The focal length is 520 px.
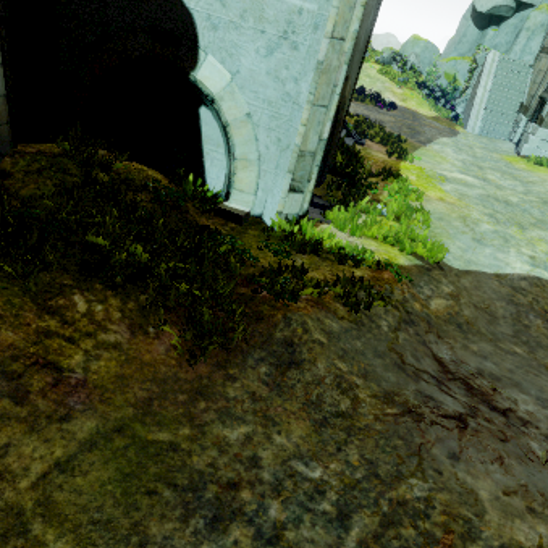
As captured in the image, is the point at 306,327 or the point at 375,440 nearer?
the point at 375,440

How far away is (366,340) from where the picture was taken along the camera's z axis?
6877 mm

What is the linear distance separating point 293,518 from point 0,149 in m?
6.35

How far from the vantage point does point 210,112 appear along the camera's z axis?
9.04m

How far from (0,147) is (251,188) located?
372cm

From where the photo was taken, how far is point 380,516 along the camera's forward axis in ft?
14.8

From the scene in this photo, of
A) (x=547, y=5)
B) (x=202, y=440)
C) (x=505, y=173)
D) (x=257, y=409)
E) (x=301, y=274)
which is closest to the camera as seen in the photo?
(x=202, y=440)

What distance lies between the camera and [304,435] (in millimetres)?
5224

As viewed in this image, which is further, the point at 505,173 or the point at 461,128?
the point at 461,128

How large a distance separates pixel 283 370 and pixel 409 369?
182 cm

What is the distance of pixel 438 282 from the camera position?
8981mm

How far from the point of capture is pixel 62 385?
4.96 metres

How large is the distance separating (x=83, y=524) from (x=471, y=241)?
33.2 ft

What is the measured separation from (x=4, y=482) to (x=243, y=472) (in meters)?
2.02

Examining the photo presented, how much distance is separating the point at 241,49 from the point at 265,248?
9.69 feet

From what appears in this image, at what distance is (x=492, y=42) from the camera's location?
3871 centimetres

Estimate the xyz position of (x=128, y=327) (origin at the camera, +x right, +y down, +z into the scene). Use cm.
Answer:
(-161, 63, 573)

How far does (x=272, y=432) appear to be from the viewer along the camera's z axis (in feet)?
17.0

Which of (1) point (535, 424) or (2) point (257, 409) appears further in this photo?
(1) point (535, 424)

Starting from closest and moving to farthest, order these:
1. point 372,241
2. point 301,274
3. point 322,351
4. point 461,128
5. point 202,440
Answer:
1. point 202,440
2. point 322,351
3. point 301,274
4. point 372,241
5. point 461,128

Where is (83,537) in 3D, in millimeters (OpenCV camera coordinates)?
(-1495, 2075, 3821)

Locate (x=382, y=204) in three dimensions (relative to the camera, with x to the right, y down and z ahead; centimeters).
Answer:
(247, -149, 1208)

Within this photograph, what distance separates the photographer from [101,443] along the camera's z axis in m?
4.56
